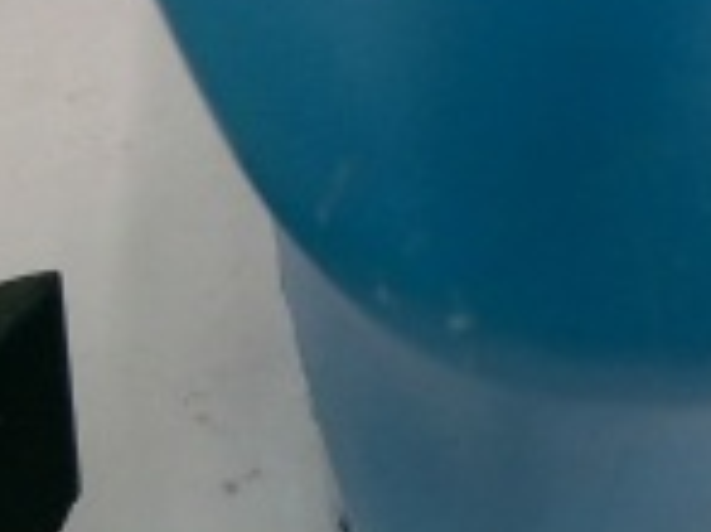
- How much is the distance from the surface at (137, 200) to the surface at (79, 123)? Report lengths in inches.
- 1.1 in
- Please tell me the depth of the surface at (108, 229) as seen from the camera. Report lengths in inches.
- 8.8 in
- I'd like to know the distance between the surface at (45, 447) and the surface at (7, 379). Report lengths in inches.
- 0.4 in
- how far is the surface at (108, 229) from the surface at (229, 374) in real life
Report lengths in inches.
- 1.8 in
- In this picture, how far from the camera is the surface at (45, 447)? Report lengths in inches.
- 3.6 in
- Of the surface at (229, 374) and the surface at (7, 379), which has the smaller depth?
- The surface at (7, 379)
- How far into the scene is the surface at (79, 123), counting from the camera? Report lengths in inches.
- 9.4 in
